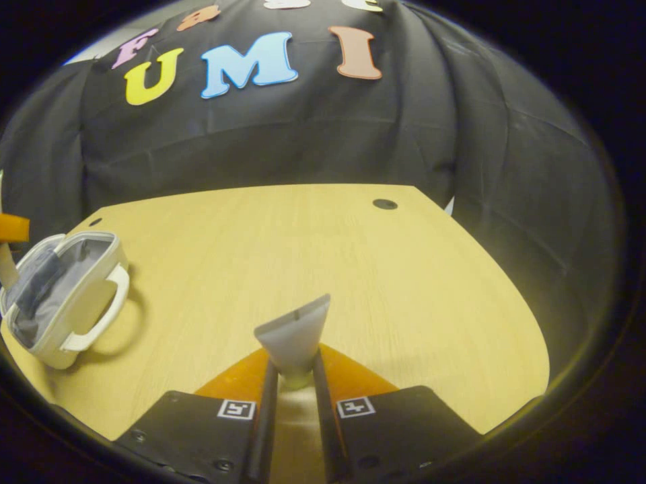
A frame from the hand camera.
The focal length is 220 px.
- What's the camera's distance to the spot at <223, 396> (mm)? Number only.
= 66
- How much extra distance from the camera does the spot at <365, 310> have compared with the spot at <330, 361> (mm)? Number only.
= 112
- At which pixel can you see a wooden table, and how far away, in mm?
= <279, 255>, 305 mm
